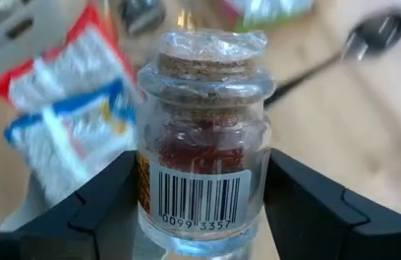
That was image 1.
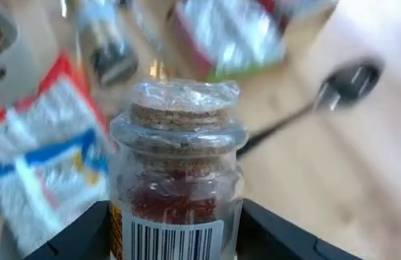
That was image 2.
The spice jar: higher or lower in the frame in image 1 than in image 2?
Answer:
higher
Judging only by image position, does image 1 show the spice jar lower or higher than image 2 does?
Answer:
higher
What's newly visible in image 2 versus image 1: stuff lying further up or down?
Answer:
up
